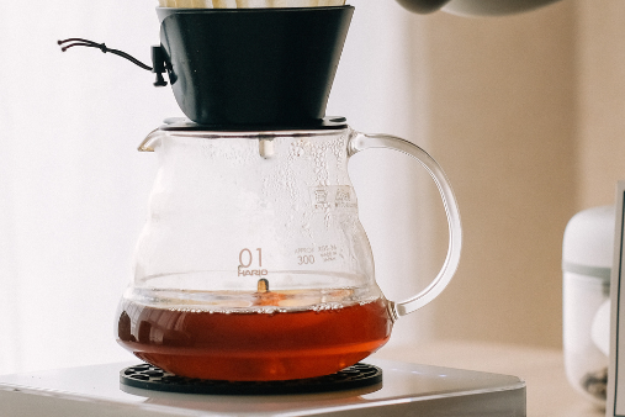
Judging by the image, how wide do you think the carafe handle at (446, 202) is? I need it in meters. Around 0.05 m, I'd say.
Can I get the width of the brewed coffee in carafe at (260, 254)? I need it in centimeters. Best guess: 11 cm.
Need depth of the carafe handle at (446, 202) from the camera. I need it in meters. 0.89 m from the camera.
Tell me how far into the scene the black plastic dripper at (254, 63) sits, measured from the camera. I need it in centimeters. The black plastic dripper at (254, 63) sits about 86 cm away.
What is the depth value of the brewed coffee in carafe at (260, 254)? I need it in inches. Roughly 34 in from the viewpoint.
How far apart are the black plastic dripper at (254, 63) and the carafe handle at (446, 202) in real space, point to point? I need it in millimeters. Looks like 100 mm.
